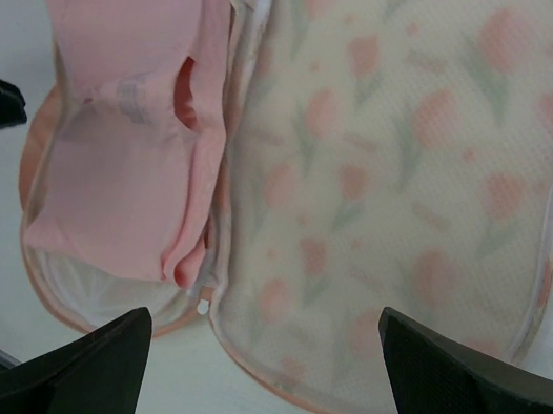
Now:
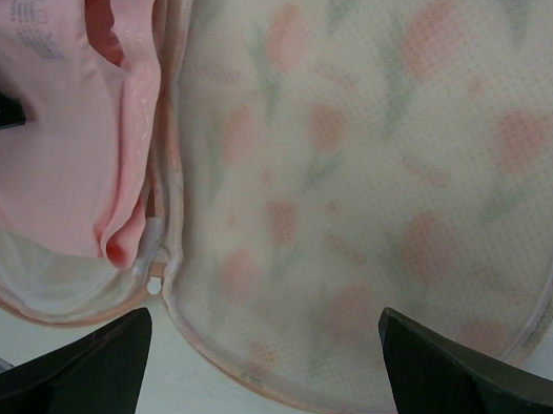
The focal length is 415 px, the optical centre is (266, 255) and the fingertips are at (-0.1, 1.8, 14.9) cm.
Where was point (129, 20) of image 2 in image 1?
[205, 97]
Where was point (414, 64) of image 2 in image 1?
[422, 137]
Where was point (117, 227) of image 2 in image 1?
[182, 255]
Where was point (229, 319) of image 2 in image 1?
[265, 337]
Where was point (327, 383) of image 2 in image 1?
[348, 391]
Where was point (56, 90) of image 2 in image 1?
[140, 147]
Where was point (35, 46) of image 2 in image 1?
[130, 114]
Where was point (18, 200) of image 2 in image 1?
[86, 233]
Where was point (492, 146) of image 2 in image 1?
[482, 199]
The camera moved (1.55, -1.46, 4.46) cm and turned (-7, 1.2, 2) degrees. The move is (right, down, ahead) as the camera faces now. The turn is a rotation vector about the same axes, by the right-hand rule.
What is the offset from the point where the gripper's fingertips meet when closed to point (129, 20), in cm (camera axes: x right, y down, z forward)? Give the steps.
Match in image 1: (205, 97)
Lens distortion: small
Without the rotation = (205, 97) rotated by (7, -1.2, -2) degrees = (186, 38)
Shift in x = 186 - 129 = 57 px
Pixels from centre = 186 - 266 = -80 px
Depth = (focal length * move right - pixels from centre * move ahead) / shift = (415 * 1.55 - (-80) * 4.46) / 57 = (643.25 - (-356.8)) / 57 = 1000.05 / 57 = 17.5 cm
Right of the camera ≈ -5.8 cm
Down from the camera ≈ -10.1 cm
From the fingertips = (right, down, depth) - fingertips = (-5.8, -10.1, 17.5) - (-0.1, 1.8, 14.9) = (-5.7, -11.9, 2.6) cm
Would closing now pinch that exact spot? no
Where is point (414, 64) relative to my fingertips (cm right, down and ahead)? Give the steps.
Match in image 1: (422, 137)
Lens distortion: small, but the parallax is too slight for a reliable depth
Depth ≈ 16.6 cm
Right of the camera = (x - centre x) * depth / focal length = (414 - 266) * 16.6 / 415 = 5.9 cm
Down from the camera = (y - centre y) * depth / focal length = (64 - 255) * 16.6 / 415 = -7.6 cm
From the fingertips = (right, down, depth) - fingertips = (5.9, -7.6, 16.6) - (-0.1, 1.8, 14.9) = (6.0, -9.4, 1.7) cm
Would closing now pinch that exact spot? no
